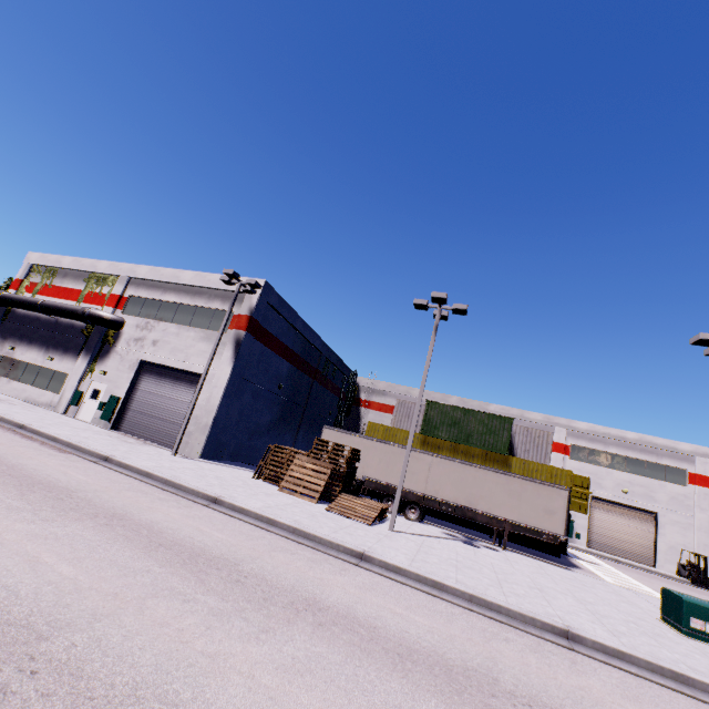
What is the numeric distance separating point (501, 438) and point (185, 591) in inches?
951

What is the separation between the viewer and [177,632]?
181 inches

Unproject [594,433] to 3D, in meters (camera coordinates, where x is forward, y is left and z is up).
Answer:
(33.53, -22.69, -7.49)

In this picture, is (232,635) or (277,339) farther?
(277,339)

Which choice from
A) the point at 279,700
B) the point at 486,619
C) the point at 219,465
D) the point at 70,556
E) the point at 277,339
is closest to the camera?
the point at 279,700

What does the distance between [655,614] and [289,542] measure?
1310 cm

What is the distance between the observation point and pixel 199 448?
19.2 metres

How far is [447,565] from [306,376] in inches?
811

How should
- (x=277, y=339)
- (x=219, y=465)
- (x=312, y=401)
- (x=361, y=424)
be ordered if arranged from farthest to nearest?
(x=361, y=424) → (x=312, y=401) → (x=277, y=339) → (x=219, y=465)

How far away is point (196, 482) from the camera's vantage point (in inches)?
504

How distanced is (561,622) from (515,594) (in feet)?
4.66

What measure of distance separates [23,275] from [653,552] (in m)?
56.9

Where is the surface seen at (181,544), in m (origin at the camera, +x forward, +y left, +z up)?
(7.50, 3.67, -4.02)

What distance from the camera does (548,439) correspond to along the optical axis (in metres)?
27.1

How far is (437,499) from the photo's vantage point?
18.4m

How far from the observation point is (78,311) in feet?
77.6

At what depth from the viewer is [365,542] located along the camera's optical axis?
35.9 ft

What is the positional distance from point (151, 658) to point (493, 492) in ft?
66.7

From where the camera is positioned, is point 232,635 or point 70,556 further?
point 70,556

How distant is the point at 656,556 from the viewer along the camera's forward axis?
29.6m

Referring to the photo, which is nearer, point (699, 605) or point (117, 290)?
point (699, 605)

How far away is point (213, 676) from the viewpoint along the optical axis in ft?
13.1

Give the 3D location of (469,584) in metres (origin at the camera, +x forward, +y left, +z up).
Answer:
(9.53, -3.08, -6.18)
